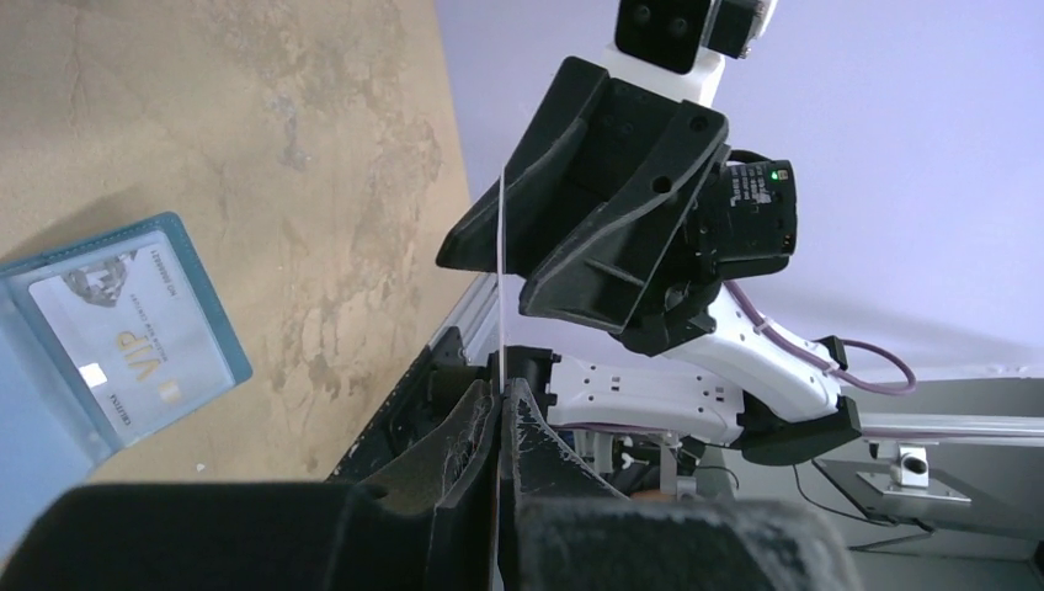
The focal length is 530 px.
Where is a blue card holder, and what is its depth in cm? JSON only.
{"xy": [121, 351], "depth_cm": 25.4}
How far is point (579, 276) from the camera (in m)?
0.200
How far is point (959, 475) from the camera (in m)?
0.823
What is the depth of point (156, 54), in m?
0.295
